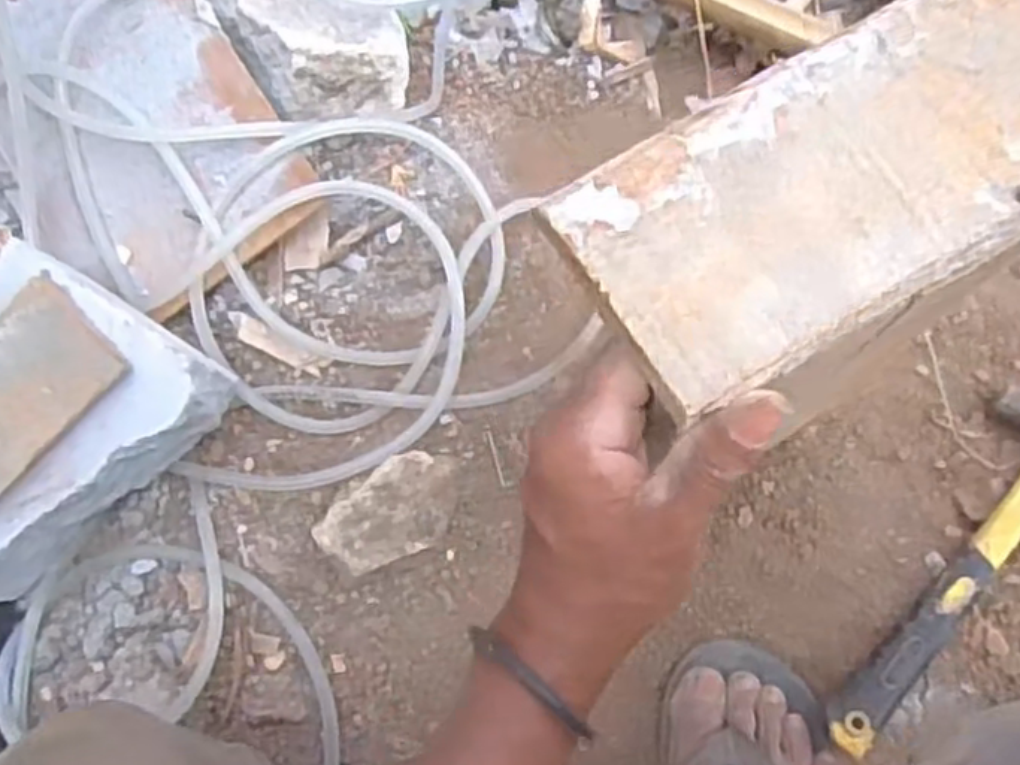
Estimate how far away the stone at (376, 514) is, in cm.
63.3
